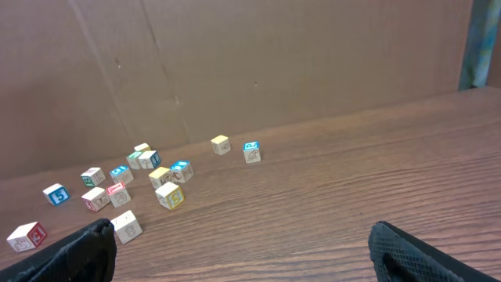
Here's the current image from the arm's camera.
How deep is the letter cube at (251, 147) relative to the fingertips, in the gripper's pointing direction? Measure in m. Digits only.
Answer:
0.363
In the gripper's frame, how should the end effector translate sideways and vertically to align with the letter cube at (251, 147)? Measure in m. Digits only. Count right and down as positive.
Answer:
0.004, 0.143
